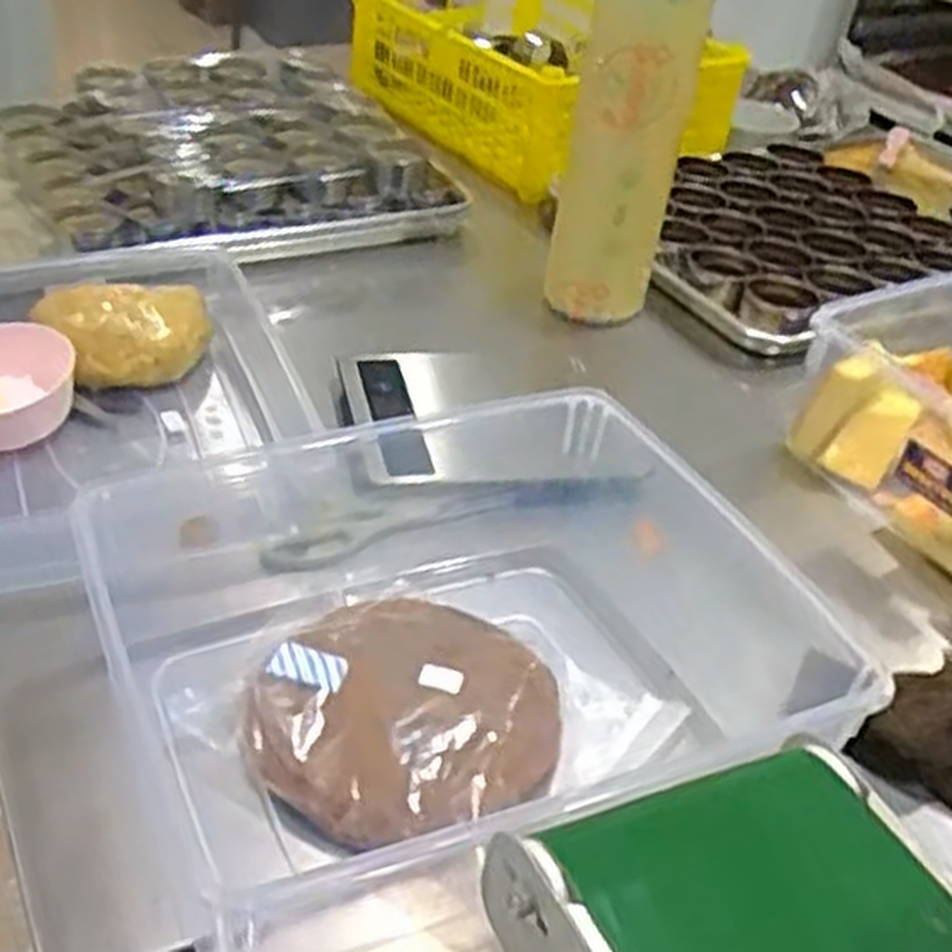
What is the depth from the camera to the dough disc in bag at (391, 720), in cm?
64.9
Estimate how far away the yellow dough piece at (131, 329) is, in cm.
92.9
